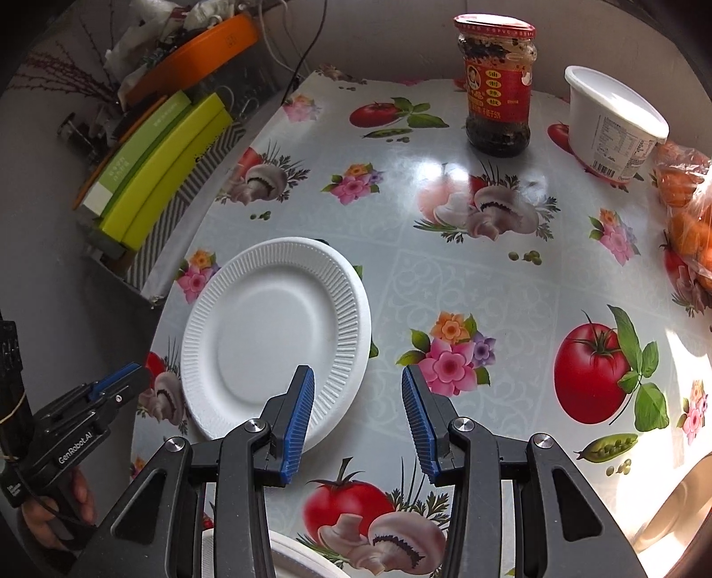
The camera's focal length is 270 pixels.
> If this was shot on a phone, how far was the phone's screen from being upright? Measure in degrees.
59°
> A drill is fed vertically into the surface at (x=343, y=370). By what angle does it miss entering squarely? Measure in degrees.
26°
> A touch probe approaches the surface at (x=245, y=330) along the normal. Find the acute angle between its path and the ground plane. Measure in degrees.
88°
